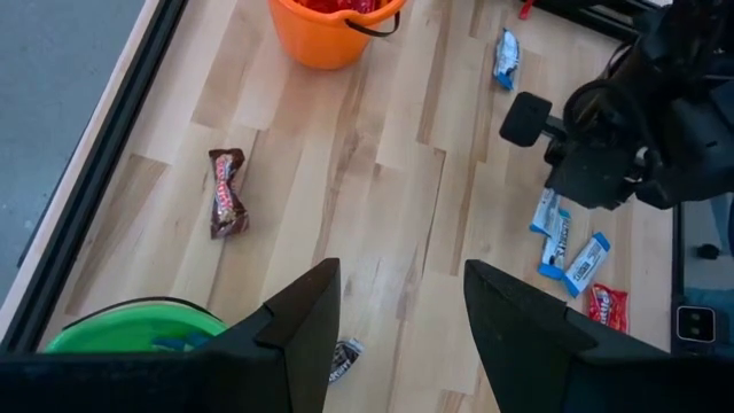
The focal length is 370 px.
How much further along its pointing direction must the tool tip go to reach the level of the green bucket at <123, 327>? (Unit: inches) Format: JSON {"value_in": 4.9}
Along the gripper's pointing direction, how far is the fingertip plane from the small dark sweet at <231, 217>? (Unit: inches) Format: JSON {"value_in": 10.4}
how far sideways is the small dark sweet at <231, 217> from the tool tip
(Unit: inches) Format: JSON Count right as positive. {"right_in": -6.2}
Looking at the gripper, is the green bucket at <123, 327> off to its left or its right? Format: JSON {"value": "left"}
